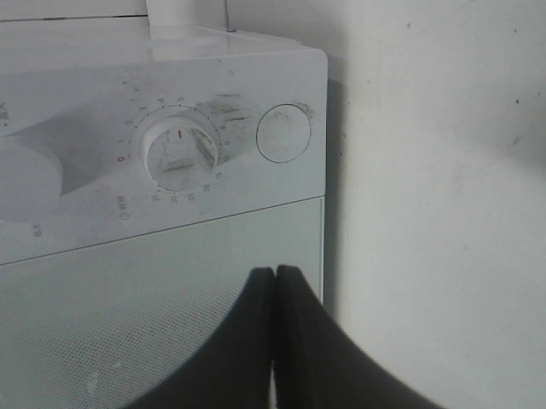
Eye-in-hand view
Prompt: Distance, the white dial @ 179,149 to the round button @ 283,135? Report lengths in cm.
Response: 6.6 cm.

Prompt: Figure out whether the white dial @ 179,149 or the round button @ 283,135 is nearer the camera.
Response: The white dial.

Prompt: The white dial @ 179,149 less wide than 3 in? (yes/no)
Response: Yes.

